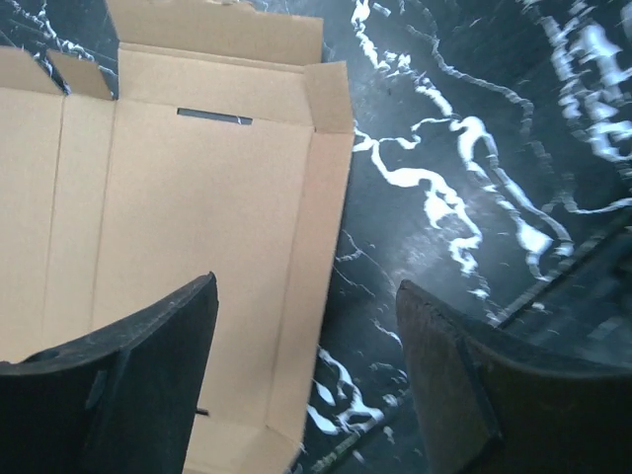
> How deep is the plain brown corrugated-cardboard paper box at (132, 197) relative to the fingertips, in the gripper's pointing direction?
[A] 0.06 meters
[B] 0.10 meters
B
> distance left right from fingers to the plain brown corrugated-cardboard paper box?
[A] 0.11 meters to the right
[B] 0.11 meters to the left
B
